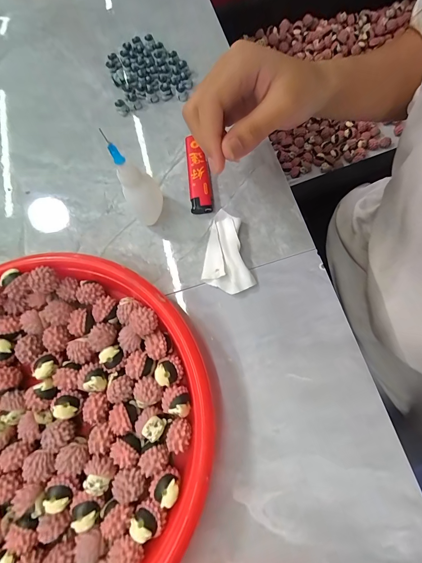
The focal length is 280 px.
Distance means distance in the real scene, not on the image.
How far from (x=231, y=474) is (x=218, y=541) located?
0.126ft

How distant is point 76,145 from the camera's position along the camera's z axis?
11.01 inches

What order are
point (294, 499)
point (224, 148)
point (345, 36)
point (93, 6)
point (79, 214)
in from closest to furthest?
1. point (224, 148)
2. point (294, 499)
3. point (79, 214)
4. point (93, 6)
5. point (345, 36)

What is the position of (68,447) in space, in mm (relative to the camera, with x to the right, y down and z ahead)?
(-93, 108, 206)

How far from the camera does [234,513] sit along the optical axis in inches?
8.02

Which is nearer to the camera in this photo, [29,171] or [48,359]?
[48,359]

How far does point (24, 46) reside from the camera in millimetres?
312

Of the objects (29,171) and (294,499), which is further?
(29,171)

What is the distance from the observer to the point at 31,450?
8.33 inches

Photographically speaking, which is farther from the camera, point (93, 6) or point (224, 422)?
point (93, 6)

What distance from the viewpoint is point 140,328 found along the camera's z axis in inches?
8.09

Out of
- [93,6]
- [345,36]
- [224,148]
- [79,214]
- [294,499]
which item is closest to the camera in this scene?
[224,148]

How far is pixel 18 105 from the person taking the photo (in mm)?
301

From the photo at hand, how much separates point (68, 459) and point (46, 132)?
11.38 inches

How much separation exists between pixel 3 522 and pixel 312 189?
0.45 m

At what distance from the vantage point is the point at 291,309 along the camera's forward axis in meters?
0.23

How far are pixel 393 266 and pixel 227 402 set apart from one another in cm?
20.7

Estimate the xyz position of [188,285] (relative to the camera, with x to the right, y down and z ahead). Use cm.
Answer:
(-1.7, 0.1, 23.9)

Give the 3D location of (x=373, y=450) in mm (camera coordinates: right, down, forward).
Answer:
(112, 114, 201)

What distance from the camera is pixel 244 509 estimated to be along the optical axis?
0.20 metres

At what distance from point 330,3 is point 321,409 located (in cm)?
78.9

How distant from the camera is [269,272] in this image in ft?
0.77
